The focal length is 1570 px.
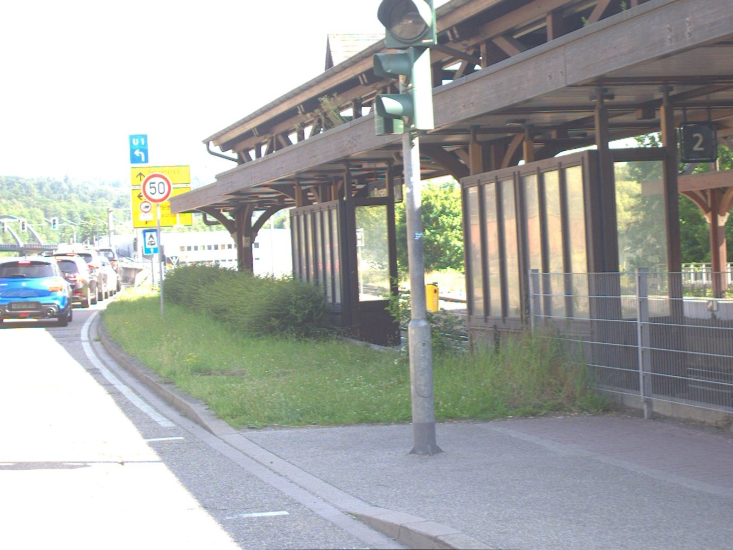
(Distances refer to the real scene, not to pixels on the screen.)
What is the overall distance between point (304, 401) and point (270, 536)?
567 cm

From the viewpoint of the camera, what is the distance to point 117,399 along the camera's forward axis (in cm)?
1615

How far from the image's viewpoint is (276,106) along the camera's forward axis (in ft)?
108

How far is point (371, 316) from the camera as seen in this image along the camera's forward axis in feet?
79.9

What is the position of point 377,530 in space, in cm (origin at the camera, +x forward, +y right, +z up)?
(847, 6, -137)

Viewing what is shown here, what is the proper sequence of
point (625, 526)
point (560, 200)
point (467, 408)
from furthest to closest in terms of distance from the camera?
point (560, 200) > point (467, 408) > point (625, 526)

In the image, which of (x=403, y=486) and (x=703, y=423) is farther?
(x=703, y=423)

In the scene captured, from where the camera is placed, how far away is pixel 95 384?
59.0 ft

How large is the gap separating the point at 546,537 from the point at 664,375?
7303 millimetres

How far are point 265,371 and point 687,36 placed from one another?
694 cm

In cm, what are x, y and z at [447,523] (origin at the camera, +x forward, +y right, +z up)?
(823, 42, -129)

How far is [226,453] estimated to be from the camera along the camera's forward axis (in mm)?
11818

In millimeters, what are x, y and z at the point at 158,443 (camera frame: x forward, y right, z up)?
(12521, -1657, -1332)

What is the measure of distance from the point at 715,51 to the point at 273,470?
184 inches

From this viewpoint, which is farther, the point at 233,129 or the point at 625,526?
the point at 233,129

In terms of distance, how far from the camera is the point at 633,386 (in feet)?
48.0

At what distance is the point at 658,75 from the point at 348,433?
13.5ft

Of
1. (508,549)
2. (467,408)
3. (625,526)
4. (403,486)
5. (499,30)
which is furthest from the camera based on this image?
(499,30)

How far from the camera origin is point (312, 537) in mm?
8305

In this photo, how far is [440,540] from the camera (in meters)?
7.61

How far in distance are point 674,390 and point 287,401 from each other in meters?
3.61

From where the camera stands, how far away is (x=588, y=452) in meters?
11.3

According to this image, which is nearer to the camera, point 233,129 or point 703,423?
point 703,423
